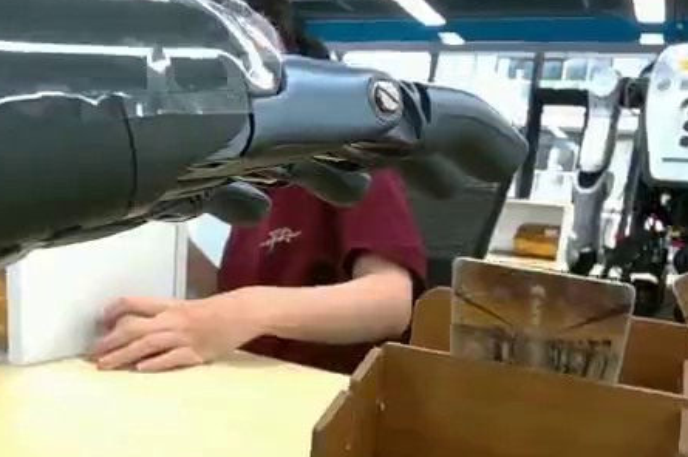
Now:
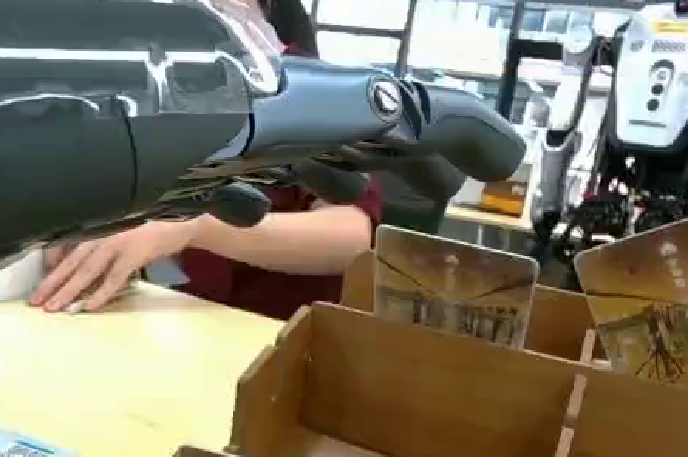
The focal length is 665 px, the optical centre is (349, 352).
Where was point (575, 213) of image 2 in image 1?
[612, 254]
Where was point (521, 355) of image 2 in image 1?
[618, 390]
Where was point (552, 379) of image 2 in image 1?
[654, 414]
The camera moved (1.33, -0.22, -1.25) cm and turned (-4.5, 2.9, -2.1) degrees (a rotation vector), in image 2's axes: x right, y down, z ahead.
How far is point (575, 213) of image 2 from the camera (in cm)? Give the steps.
Match in image 1: (612, 254)
Lens distortion: small
With the camera's turn undone = (612, 254) rotated by (4.5, -2.9, 2.1) degrees = (582, 211)
Shift in x = 582 − 575 = 7 px, too small to triangulate
Depth ≈ 157.1 cm
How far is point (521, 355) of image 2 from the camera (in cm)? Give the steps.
Match in image 1: (618, 390)
Lens distortion: small
With the camera's turn undone = (618, 390) rotated by (4.5, -2.9, 2.1) degrees = (579, 347)
Shift in x = 579 − 521 = 58 px
Pixels from centre = 579 − 349 = 230 px
Depth = (focal length × move right − pixels from centre × move ahead) ÷ shift = (665 × 1.33 − 230 × (-1.25)) ÷ 58 = (884.45 − (-287.5)) ÷ 58 = 1171.95 ÷ 58 = 20.2 cm
